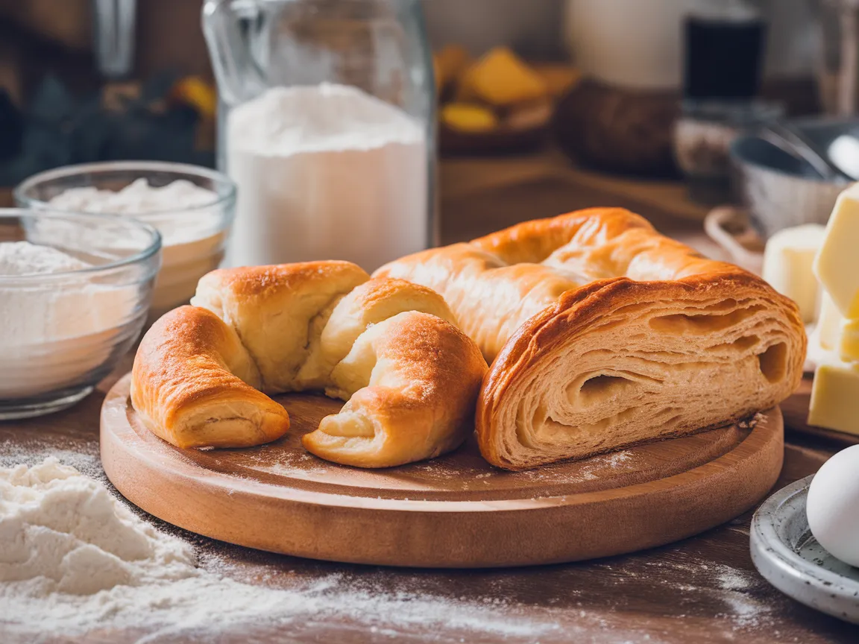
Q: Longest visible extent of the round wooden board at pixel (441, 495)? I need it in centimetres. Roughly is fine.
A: 25 centimeters
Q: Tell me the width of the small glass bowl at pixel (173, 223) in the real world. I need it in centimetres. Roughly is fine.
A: 10 centimeters
